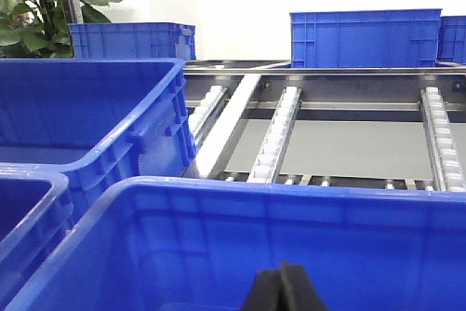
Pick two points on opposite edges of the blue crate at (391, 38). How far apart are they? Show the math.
Real size ≈ 42.5 cm
Edge pixels: (292, 39), (437, 38)
Apparent size = sqrt((437 - 292)^2 + (39 - 38)^2) = 145 px
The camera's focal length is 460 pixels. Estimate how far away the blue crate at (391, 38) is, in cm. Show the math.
Distance from the camera = focal length * real size / apparent size = 460 * 42.5 / 145 = 134.8 cm
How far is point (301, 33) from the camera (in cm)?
140.4
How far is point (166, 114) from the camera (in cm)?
64.7
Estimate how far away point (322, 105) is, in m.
1.07
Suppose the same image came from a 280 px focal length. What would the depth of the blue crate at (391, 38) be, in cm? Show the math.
Distance from the camera = focal length * real size / apparent size = 280 * 42.5 / 145 = 82.1 cm
